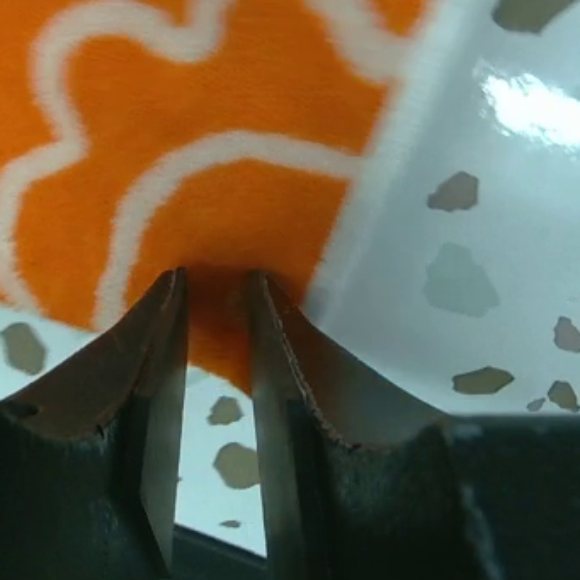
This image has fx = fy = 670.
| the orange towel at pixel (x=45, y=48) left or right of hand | left |
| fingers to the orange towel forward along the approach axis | 0.030 metres |
